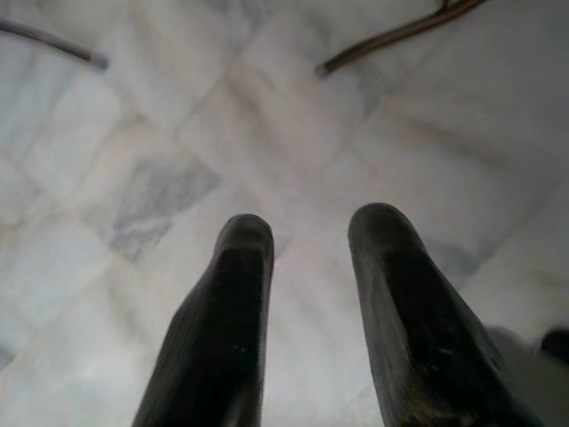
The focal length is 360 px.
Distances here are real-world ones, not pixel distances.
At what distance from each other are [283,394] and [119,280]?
0.38m

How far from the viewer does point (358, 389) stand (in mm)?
635

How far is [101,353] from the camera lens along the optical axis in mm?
708

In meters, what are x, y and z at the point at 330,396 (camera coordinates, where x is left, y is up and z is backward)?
(-0.074, -0.322, -0.639)

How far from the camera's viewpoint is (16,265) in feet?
2.50

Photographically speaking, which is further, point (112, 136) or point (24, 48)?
point (24, 48)

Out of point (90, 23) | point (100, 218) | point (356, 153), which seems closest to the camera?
point (356, 153)

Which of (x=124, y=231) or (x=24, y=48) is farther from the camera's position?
(x=24, y=48)

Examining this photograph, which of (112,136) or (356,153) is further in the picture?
(112,136)

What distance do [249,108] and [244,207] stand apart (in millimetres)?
195

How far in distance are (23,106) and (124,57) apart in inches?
10.34

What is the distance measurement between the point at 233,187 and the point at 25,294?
499mm

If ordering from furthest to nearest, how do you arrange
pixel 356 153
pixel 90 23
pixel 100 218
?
pixel 90 23 > pixel 100 218 > pixel 356 153

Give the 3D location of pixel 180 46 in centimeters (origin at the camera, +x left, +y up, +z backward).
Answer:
(22.8, 35.5, -76.1)

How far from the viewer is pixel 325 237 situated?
0.66 meters

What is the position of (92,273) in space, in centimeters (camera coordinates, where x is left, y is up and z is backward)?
(39.3, -11.9, -72.5)

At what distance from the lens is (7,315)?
755mm

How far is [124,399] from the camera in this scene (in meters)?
0.69

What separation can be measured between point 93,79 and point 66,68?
8.1cm

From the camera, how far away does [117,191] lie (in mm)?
733

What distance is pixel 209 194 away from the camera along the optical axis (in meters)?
0.70

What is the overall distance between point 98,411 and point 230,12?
84.3 centimetres

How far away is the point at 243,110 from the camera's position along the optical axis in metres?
0.71
